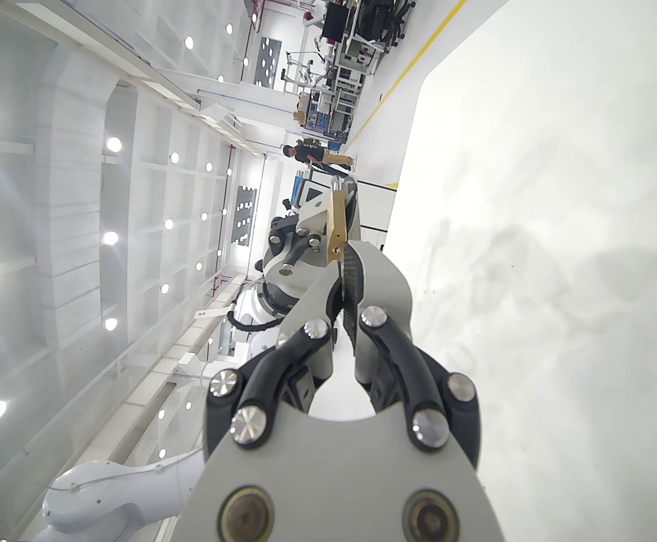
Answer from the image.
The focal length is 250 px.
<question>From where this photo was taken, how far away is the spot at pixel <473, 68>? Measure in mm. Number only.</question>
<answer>314</answer>
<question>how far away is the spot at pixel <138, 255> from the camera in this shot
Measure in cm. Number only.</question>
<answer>397.7</answer>
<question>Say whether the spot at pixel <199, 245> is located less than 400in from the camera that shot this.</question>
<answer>yes</answer>
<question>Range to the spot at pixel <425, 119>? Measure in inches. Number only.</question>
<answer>17.1</answer>
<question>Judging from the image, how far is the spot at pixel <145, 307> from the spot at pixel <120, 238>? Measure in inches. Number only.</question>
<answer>57.6</answer>
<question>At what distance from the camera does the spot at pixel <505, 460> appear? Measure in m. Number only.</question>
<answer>0.179</answer>
